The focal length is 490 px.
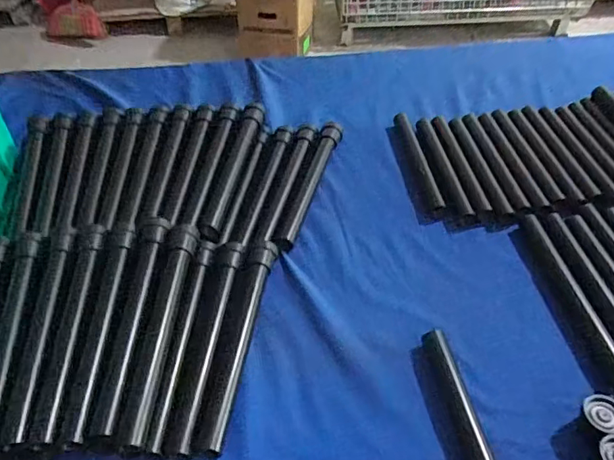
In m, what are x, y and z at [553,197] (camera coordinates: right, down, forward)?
(0.317, -0.042, 0.635)

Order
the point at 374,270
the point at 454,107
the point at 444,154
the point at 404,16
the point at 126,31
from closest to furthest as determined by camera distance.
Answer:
the point at 374,270 < the point at 444,154 < the point at 454,107 < the point at 404,16 < the point at 126,31

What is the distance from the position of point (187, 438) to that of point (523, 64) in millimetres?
845

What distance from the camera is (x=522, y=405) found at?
481 mm

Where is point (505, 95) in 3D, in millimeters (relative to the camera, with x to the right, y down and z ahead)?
(339, -230, 845)

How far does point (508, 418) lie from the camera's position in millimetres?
471

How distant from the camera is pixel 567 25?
2.206m

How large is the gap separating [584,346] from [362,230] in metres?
0.280

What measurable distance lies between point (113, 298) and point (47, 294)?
7.2cm

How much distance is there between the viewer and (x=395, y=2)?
2.119 m

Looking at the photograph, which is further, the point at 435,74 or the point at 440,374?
the point at 435,74

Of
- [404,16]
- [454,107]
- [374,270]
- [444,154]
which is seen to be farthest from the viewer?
[404,16]

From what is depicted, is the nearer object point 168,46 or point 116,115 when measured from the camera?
point 116,115

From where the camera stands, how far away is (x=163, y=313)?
0.513 m

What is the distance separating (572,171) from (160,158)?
57.0cm

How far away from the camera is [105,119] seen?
2.409ft

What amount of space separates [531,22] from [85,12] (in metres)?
2.061

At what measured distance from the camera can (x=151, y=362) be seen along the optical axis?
0.474 m

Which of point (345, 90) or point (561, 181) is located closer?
point (561, 181)

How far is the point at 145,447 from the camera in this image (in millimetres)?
432

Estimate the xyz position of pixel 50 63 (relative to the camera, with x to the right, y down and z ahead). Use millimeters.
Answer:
(-1175, -764, 2259)

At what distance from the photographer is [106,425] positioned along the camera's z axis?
1.431ft

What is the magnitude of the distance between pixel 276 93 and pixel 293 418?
1.921 feet
